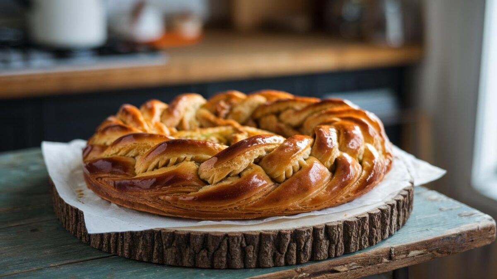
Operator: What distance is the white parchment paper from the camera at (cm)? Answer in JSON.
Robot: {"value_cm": 91.9}
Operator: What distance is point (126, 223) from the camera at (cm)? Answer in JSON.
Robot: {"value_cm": 91.0}
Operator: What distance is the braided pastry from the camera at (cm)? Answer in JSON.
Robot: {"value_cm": 91.0}
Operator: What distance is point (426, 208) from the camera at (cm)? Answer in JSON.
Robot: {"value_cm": 101.7}
